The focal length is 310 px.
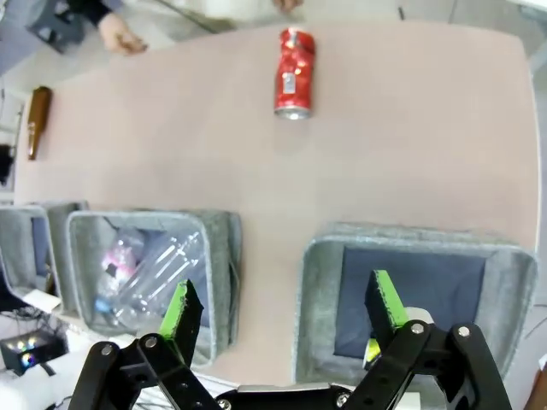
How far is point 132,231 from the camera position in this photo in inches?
20.49

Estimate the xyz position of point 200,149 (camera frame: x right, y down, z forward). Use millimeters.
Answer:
(-119, -99, 486)

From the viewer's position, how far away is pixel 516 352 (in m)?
0.259

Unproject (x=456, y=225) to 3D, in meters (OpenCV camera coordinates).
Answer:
(0.249, 0.021, 0.375)

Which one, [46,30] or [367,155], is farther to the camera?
[46,30]

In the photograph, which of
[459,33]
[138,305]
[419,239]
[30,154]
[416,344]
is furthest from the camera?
[30,154]

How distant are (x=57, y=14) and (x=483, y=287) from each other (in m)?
2.771

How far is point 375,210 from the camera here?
1.340 feet

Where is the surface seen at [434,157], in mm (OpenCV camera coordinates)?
(219, -72, 384)

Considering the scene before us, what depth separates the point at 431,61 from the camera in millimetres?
380

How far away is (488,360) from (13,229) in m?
0.895

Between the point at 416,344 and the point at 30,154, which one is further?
the point at 30,154

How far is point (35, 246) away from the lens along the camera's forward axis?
63.1 centimetres

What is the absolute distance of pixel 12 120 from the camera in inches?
65.38

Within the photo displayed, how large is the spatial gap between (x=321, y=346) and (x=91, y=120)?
621 millimetres

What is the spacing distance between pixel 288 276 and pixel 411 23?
432 mm

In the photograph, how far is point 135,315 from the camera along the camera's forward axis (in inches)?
20.49

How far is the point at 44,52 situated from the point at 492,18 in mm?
3433

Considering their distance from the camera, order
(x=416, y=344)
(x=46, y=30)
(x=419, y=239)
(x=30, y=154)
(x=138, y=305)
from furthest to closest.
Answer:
(x=46, y=30), (x=30, y=154), (x=138, y=305), (x=419, y=239), (x=416, y=344)

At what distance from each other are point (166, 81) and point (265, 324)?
0.448 meters

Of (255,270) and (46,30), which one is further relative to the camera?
(46,30)

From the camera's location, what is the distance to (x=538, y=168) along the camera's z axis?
0.334 meters

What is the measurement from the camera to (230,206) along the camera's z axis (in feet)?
1.546
